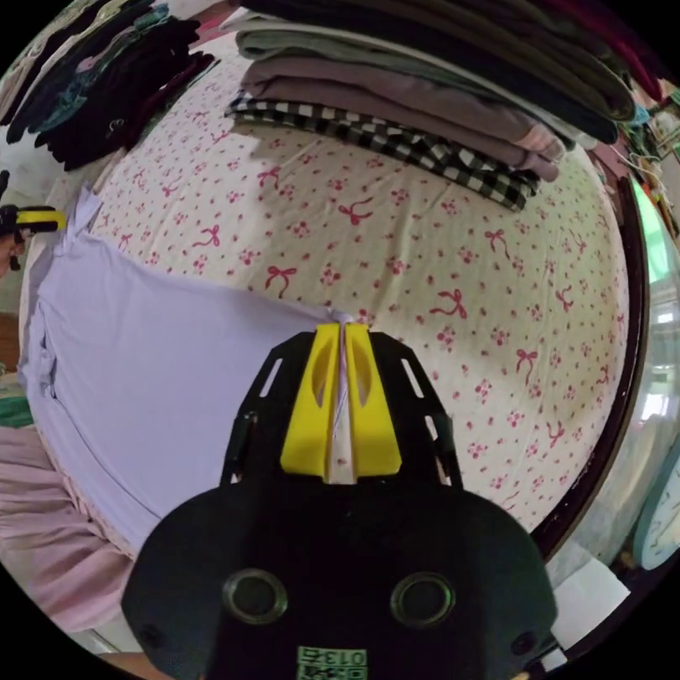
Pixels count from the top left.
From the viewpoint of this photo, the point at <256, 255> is 243 millimetres away.
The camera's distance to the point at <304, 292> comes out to 238 millimetres.
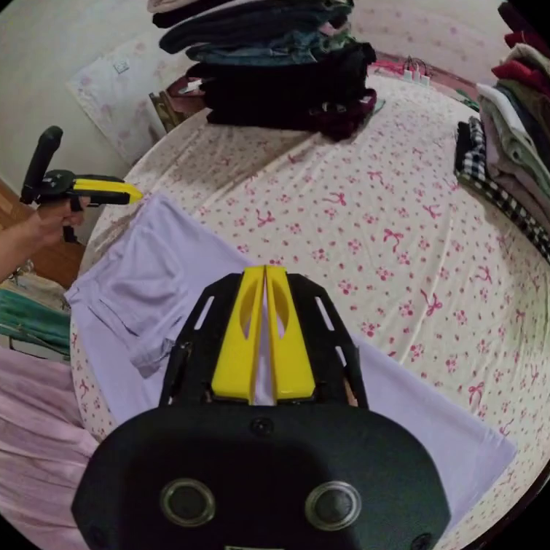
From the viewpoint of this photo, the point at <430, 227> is 284 millimetres away.
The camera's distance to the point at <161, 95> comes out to 1032 millimetres.
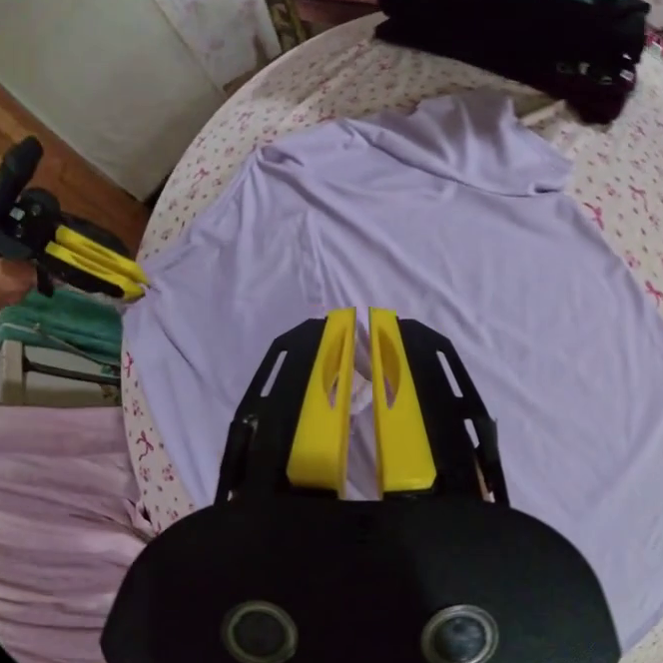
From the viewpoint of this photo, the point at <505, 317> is 221 millimetres away.
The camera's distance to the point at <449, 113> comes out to 285 millimetres.
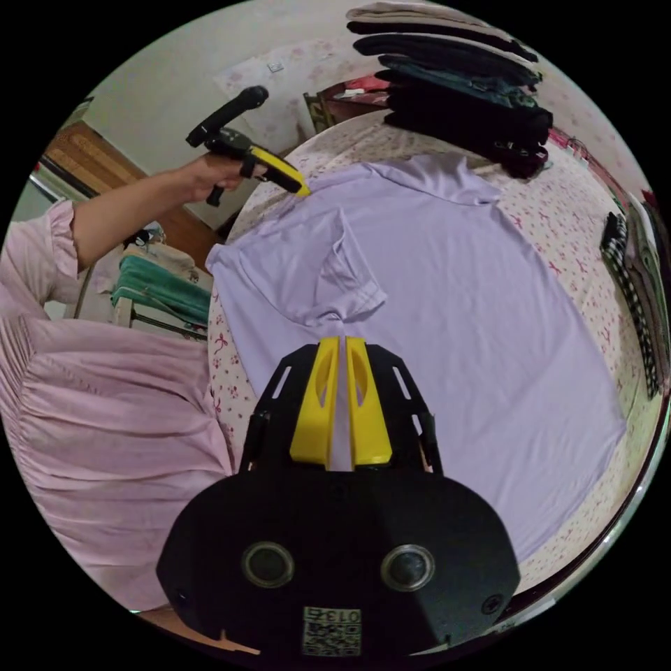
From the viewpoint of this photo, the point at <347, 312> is 275 millimetres away.
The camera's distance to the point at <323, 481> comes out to 47 millimetres.
